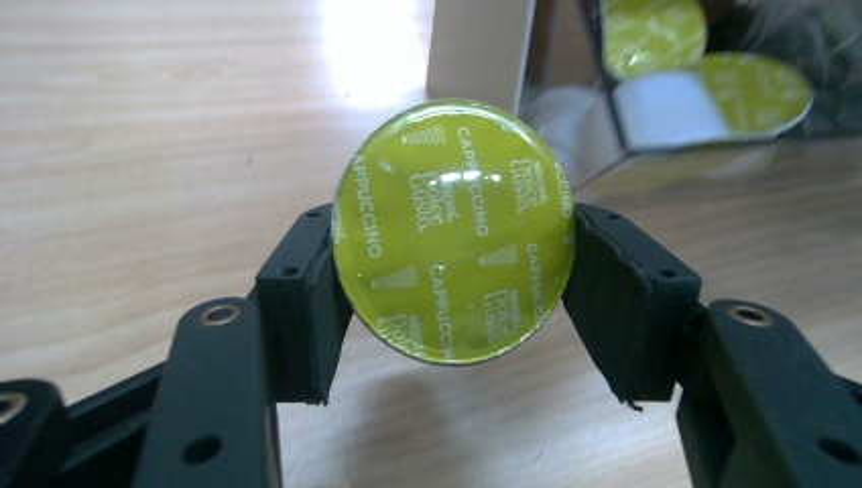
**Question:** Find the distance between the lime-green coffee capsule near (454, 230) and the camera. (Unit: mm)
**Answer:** 77

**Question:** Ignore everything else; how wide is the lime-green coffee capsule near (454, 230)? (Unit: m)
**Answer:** 0.045

